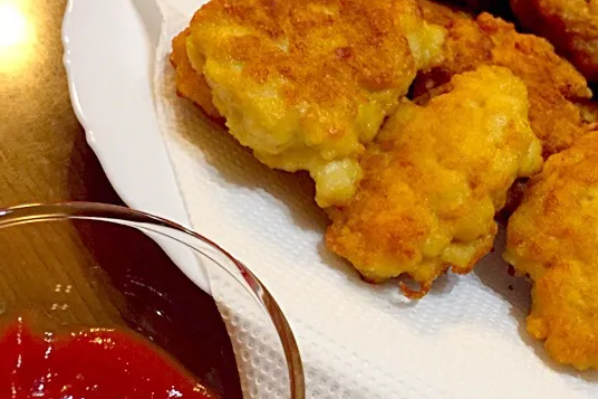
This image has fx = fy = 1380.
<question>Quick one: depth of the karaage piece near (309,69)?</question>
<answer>35.3 centimeters</answer>
